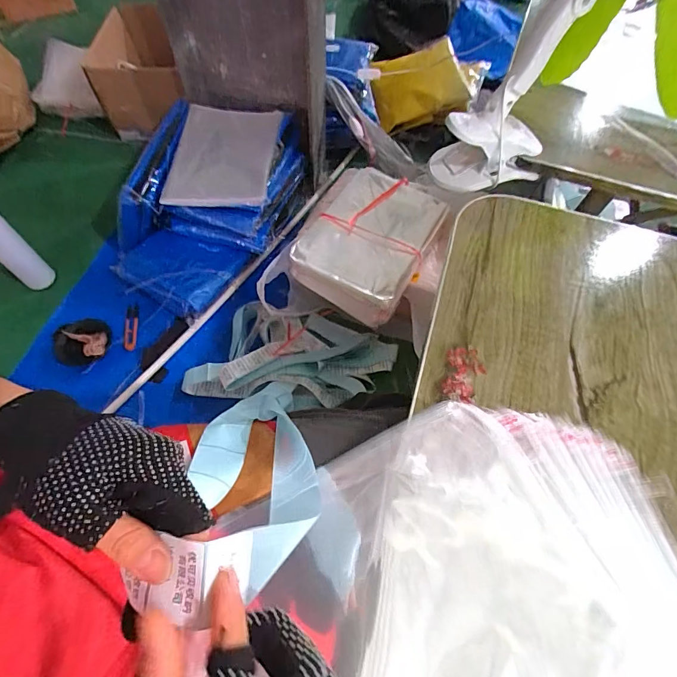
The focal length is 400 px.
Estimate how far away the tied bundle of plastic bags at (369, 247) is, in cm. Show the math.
Edge pixels: (411, 183), (337, 307)
Real span ≈ 31.7 cm
Apparent span = √((411 − 337)² + (307 − 183)²) = 144 px
Depth = focal length × real span / apparent span = 400 × 31.7 / 144 = 88.1 cm
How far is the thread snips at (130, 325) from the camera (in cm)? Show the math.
Edge pixels: (133, 305), (128, 351)
Real span ≈ 10.4 cm
Apparent span = √((133 − 128)² + (351 − 305)²) = 46 px
Depth = focal length × real span / apparent span = 400 × 10.4 / 46 = 90.4 cm
